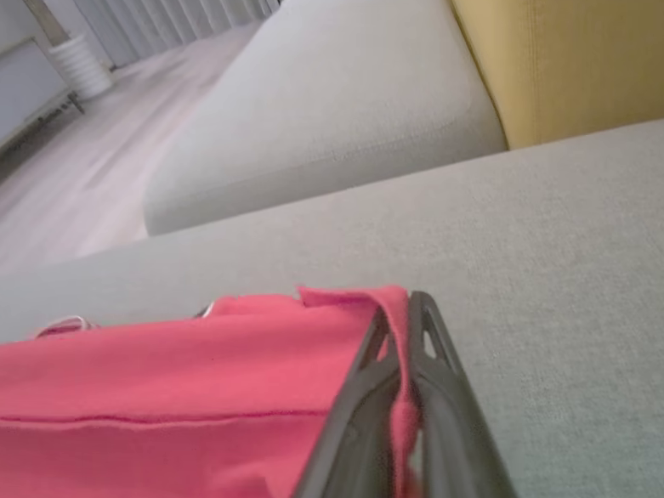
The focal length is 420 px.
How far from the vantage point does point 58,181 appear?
2.116 meters

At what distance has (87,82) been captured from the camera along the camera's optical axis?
321.3 cm

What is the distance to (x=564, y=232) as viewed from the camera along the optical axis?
0.876 ft

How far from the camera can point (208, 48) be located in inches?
128.72

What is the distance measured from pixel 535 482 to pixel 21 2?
403.6 centimetres

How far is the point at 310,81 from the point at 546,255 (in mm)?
577

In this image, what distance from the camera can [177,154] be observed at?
0.731 metres

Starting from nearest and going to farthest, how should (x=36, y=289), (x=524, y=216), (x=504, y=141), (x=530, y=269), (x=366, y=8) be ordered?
(x=530, y=269), (x=524, y=216), (x=36, y=289), (x=504, y=141), (x=366, y=8)

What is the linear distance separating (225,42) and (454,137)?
10.448ft

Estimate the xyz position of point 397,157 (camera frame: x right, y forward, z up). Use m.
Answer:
(0.088, 0.560, 0.122)

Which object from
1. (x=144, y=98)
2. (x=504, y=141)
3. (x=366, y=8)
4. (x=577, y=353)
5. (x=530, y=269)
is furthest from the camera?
(x=144, y=98)

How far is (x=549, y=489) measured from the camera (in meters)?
0.165

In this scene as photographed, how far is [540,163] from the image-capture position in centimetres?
34.8

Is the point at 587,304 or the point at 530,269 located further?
the point at 530,269

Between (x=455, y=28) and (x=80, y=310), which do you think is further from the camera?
(x=455, y=28)

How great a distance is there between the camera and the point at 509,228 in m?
0.291

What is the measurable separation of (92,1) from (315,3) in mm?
3260

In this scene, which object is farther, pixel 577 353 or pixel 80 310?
pixel 80 310

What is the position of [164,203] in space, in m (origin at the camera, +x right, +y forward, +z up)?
(-0.245, 0.674, 0.066)

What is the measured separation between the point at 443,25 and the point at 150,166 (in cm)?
138.8

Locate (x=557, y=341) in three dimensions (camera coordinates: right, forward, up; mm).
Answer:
(123, 211, -51)

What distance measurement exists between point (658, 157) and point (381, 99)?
15.16 inches

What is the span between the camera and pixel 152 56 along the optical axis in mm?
3859
